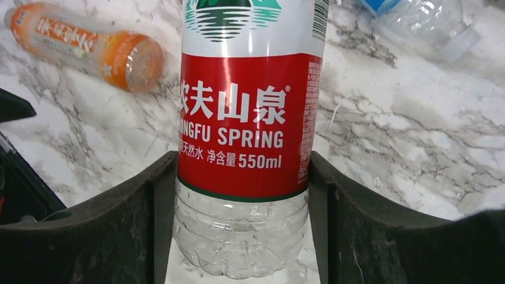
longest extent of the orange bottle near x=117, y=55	0.199 m
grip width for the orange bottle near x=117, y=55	0.057 m
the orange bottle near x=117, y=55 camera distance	0.301 m
